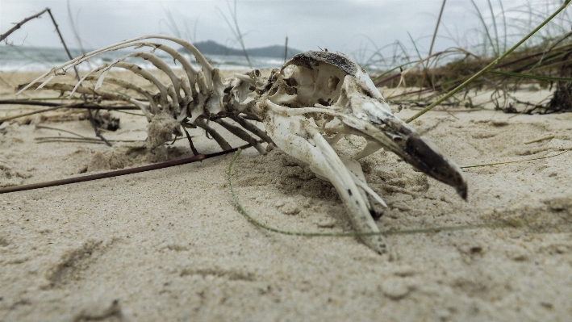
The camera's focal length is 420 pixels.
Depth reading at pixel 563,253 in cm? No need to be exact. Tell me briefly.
Approximately 13 cm.

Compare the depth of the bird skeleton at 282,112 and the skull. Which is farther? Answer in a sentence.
The bird skeleton is the more distant one.

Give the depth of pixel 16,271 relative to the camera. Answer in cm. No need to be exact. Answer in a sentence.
The camera is 14 cm from pixel 16,271.

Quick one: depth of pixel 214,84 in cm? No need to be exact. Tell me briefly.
Around 23 cm.

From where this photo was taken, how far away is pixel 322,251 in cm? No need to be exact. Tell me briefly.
Around 14 cm.

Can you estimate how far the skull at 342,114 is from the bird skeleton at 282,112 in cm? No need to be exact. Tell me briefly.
Roughly 3 cm.

